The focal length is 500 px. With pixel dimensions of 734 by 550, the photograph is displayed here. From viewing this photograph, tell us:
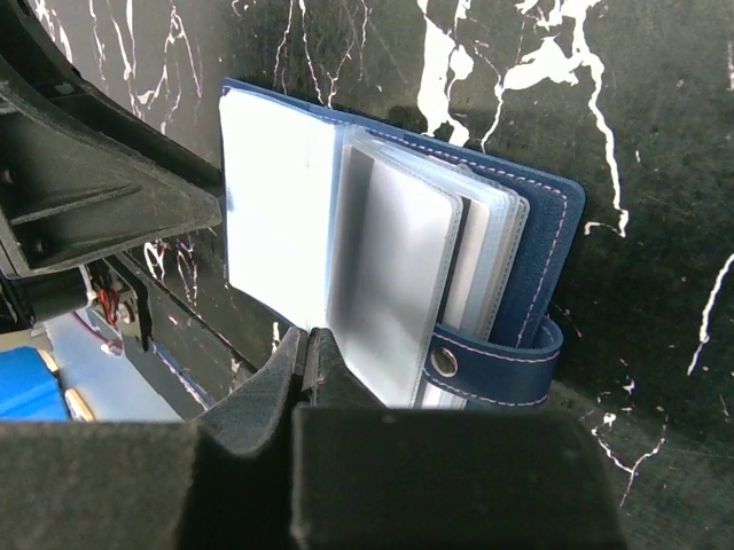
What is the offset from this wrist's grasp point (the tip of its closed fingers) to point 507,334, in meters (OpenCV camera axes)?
(0.060, -0.001, 0.004)

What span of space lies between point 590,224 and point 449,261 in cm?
3.8

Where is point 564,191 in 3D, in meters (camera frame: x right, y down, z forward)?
(0.051, -0.022, 0.133)

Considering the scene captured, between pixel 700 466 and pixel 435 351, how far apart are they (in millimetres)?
75

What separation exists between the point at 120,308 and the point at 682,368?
1.302 ft

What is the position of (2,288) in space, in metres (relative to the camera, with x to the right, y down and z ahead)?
(-0.282, 0.010, 0.364)

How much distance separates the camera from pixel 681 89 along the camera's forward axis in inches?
4.43

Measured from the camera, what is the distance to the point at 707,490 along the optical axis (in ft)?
0.45

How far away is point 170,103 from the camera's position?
25.6 cm

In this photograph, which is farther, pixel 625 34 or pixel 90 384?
pixel 90 384

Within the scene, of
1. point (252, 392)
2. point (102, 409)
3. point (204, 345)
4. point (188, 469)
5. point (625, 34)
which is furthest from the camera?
point (102, 409)

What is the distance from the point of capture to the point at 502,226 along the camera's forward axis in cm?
13.6

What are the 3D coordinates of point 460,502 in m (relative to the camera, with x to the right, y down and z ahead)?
(0.006, 0.014, 0.030)

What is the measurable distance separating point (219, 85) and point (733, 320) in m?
0.21

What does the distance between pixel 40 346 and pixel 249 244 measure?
694 millimetres

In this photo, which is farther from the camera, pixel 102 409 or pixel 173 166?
pixel 102 409

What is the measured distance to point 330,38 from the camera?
0.17m

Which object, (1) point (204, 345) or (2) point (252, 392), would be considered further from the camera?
(1) point (204, 345)

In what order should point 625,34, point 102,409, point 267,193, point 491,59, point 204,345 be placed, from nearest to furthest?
point 625,34 → point 491,59 → point 267,193 → point 204,345 → point 102,409

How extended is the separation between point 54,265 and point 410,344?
14.5cm

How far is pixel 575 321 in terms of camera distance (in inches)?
5.77

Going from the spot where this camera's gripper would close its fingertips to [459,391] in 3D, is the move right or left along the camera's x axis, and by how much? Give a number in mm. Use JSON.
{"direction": "right", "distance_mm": 45}

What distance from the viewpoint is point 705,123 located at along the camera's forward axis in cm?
11.2

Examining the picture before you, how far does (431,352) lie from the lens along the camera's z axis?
15.5cm

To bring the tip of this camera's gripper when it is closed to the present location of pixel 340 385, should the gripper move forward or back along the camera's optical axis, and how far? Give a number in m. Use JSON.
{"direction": "back", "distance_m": 0.053}

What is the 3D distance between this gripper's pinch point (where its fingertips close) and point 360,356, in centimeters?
4.6

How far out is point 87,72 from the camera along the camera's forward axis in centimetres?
31.0
